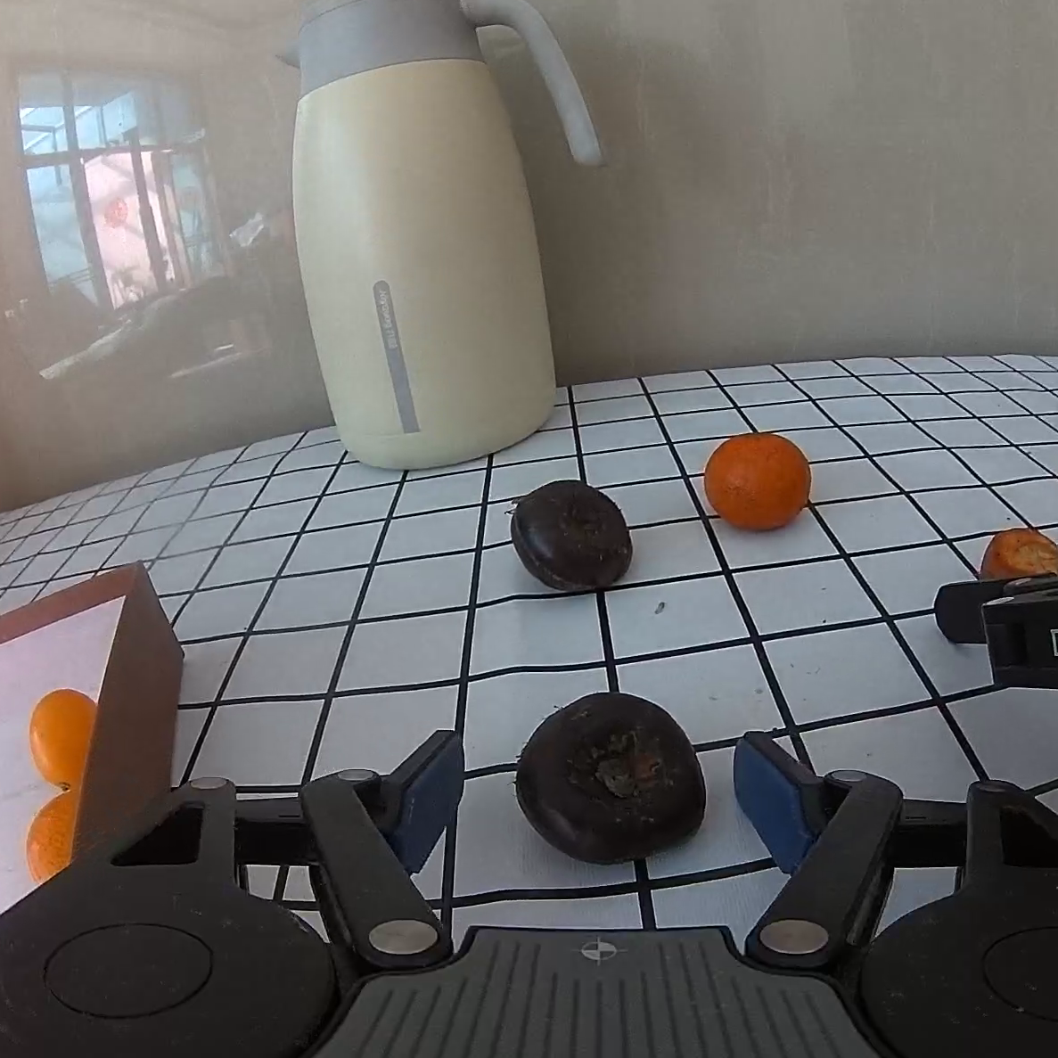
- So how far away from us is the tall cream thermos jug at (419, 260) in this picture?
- 28.2 centimetres
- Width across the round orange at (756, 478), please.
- 4.2 centimetres
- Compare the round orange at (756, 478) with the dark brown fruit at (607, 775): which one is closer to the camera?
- the dark brown fruit
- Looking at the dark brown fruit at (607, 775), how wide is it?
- 4.1 centimetres
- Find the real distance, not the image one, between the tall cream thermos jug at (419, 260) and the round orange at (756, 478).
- 18.7 centimetres
